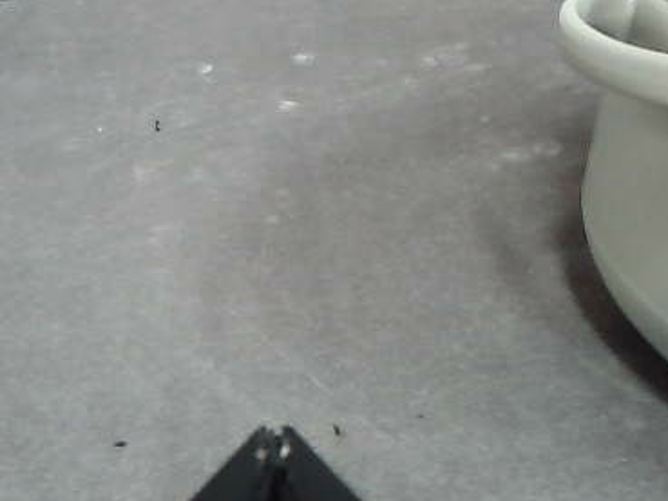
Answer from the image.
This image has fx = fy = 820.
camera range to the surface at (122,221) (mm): 383
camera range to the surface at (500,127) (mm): 450
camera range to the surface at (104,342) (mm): 309
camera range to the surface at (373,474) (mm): 253
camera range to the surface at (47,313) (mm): 325
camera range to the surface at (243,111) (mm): 483
